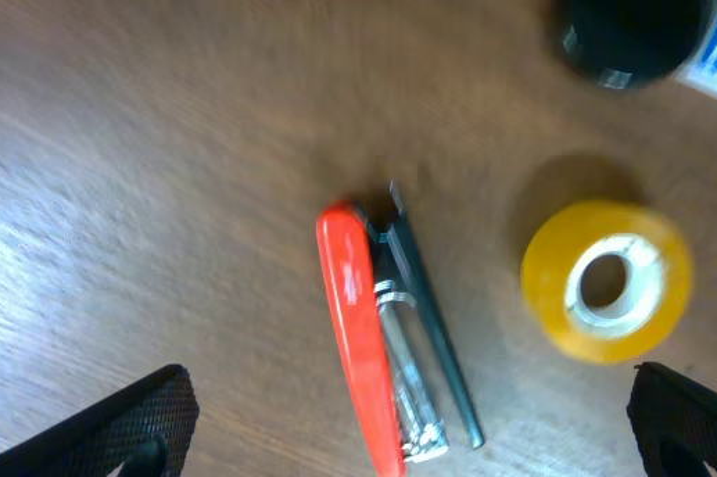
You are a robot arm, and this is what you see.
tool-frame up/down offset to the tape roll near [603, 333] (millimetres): 29 down
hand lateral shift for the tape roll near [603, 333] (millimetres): 65 to the right
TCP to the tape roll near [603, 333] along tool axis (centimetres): 5.3
